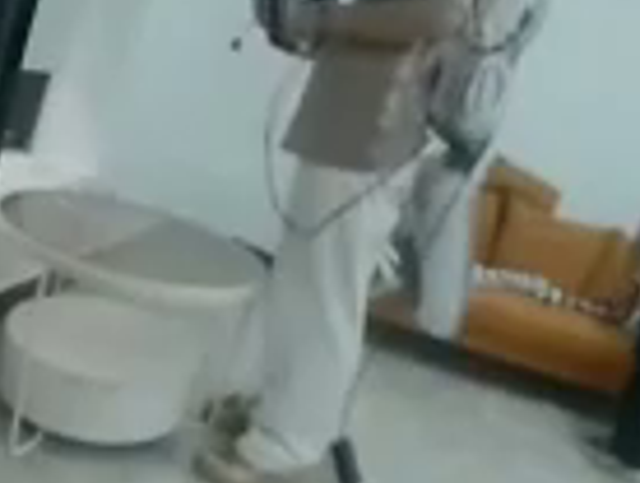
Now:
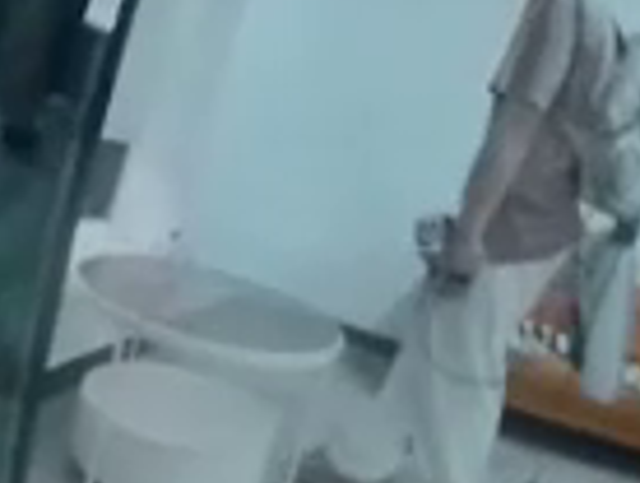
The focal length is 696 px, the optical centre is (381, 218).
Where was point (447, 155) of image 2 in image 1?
hidden
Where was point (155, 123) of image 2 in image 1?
[77, 53]
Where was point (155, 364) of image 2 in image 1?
[78, 298]
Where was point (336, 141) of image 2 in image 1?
[261, 71]
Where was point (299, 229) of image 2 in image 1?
[224, 160]
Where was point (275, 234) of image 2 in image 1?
[200, 164]
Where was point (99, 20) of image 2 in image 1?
out of view
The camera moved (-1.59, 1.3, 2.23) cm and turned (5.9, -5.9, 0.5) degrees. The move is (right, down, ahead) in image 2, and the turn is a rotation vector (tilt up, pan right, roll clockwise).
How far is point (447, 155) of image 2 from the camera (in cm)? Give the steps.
Match in image 1: hidden, so can't triangulate
Depth by eye ≈ 295.0 cm
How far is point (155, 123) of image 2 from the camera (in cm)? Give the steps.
Match in image 1: (77, 53)
Lens distortion: too large to triangulate
Depth by eye ≈ 207.1 cm
